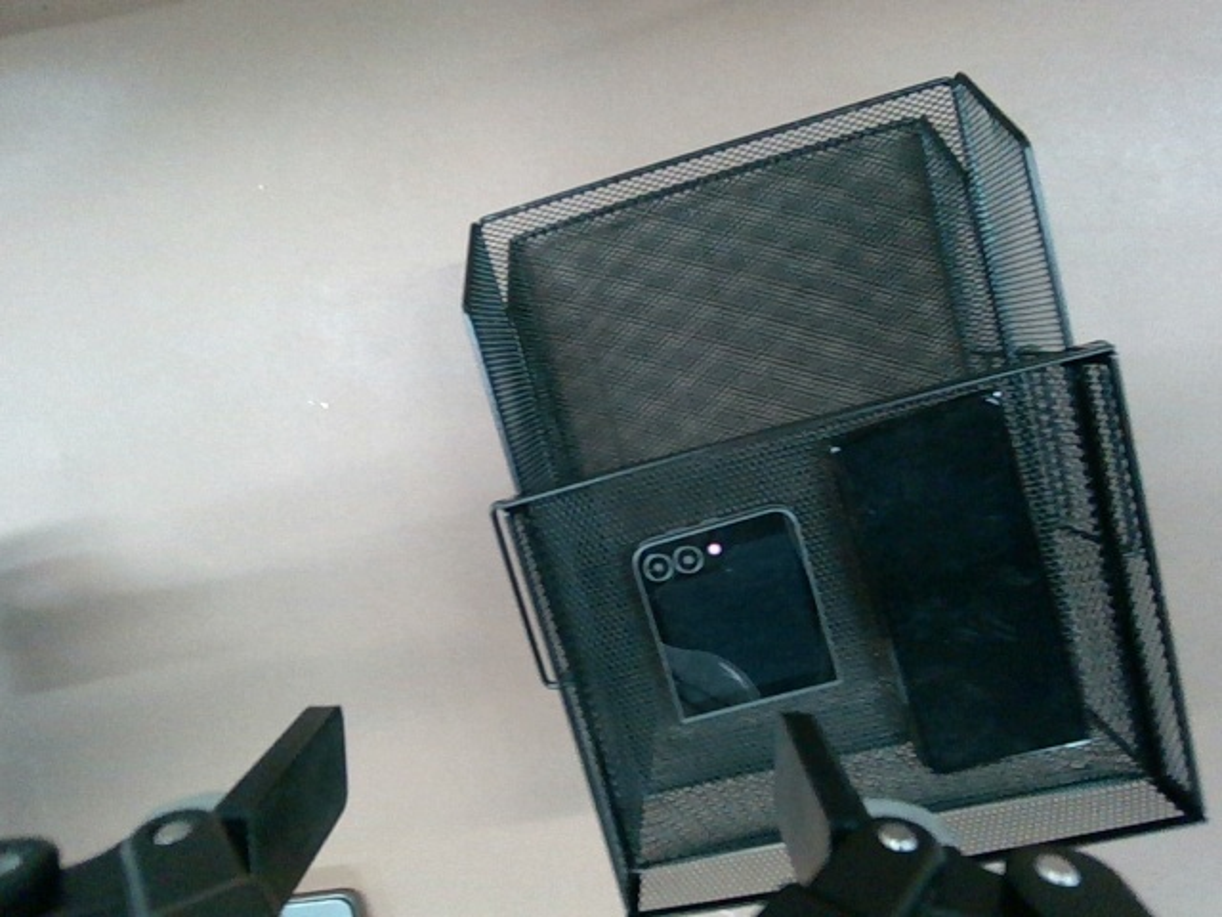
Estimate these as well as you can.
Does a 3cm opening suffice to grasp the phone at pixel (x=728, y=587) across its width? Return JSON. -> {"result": false}
